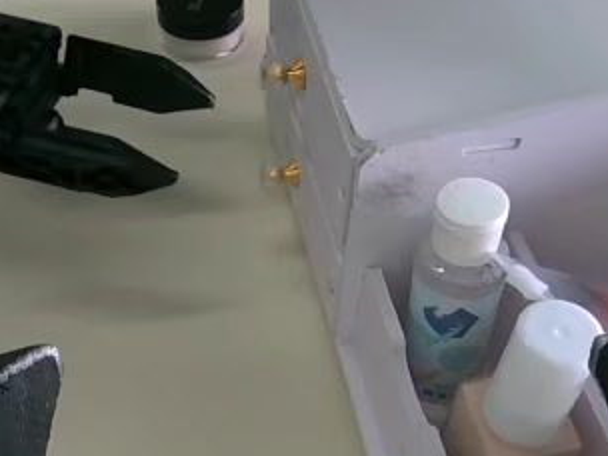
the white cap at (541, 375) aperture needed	2.4 cm
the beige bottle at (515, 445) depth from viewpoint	24.1 cm
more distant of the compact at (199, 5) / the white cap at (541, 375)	the compact
